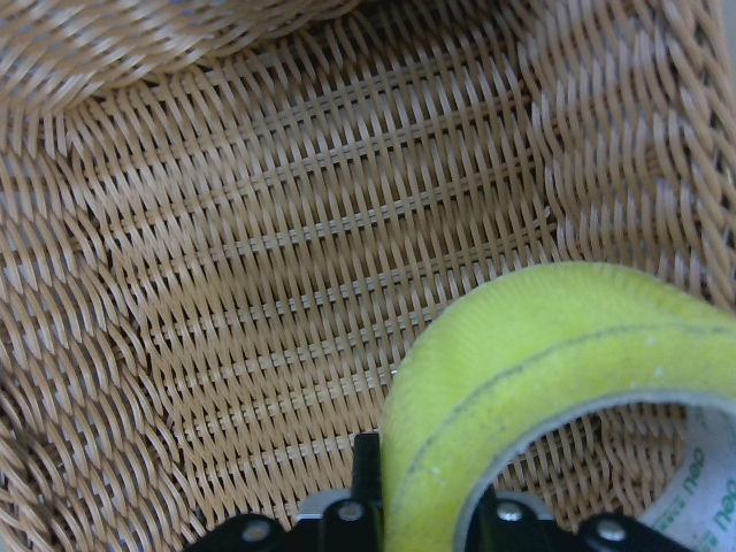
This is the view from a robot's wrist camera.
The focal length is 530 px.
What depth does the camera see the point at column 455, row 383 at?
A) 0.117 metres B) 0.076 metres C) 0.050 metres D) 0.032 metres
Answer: A
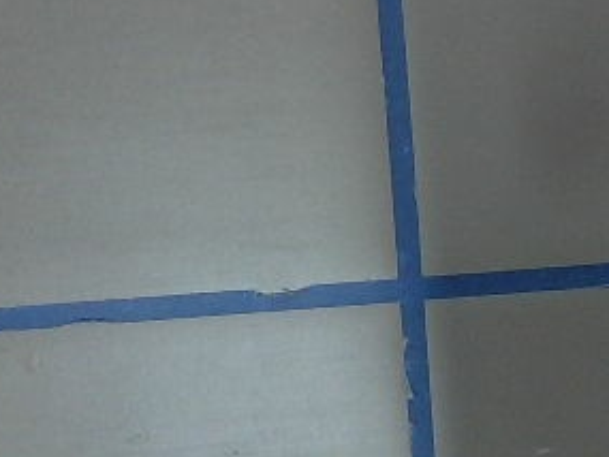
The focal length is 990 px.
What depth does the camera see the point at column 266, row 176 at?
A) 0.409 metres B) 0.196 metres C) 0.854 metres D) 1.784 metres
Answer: A
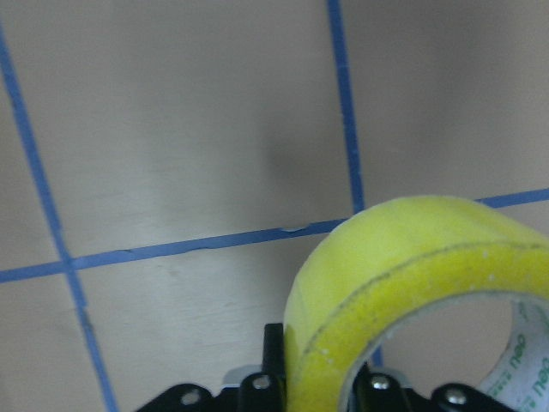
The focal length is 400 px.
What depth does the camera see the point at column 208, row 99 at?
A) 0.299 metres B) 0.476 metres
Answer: A
